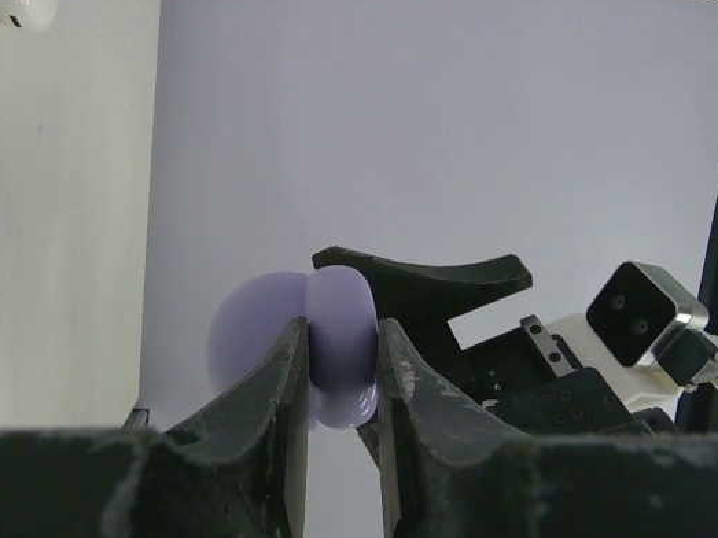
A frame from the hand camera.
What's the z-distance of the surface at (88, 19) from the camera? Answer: Close to 378 mm.
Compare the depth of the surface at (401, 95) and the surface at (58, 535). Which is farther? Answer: The surface at (401, 95), it's more distant.
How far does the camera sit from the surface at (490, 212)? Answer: Around 824 mm.
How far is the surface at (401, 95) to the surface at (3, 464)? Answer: Around 788 mm.
